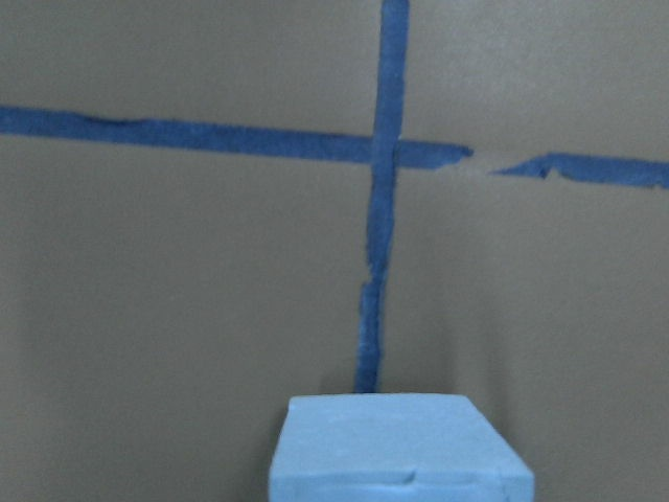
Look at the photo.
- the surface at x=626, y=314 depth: 17.5 cm.
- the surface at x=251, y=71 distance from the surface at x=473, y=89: 8.0 cm.
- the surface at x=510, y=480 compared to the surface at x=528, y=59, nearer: The surface at x=510, y=480.
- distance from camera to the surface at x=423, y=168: 17.4 cm.
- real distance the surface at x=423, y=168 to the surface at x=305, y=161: 4.2 cm.
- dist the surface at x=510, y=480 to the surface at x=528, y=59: 14.2 cm.
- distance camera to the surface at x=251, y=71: 17.2 cm.
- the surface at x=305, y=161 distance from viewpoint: 17.2 cm.
